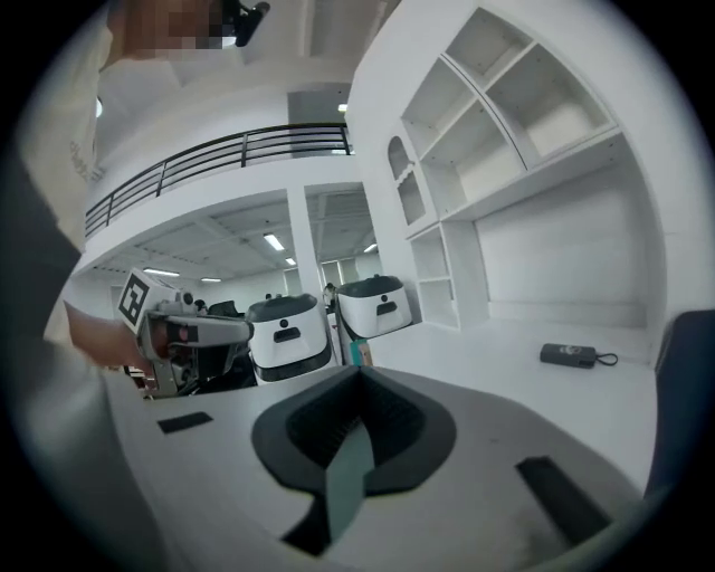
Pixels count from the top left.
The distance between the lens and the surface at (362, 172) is 78.7 inches.
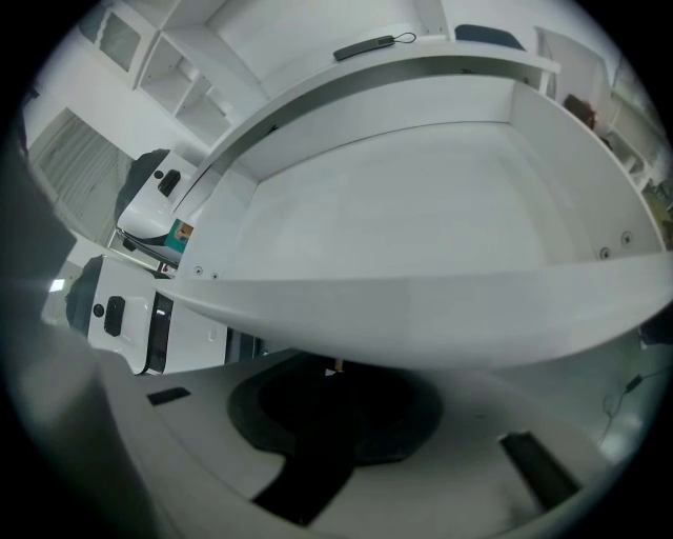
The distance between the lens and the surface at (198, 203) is 14.5 inches.
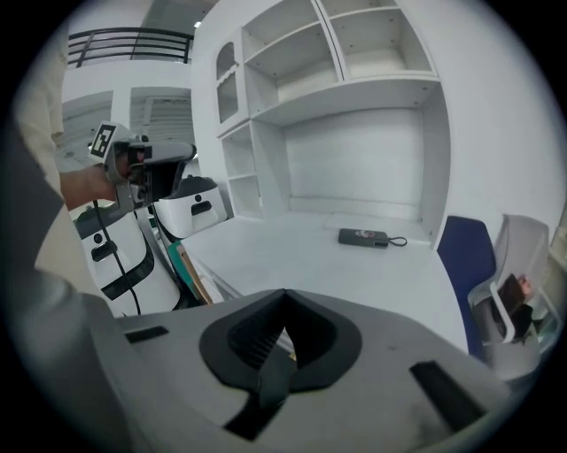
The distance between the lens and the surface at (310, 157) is 26.2 inches.
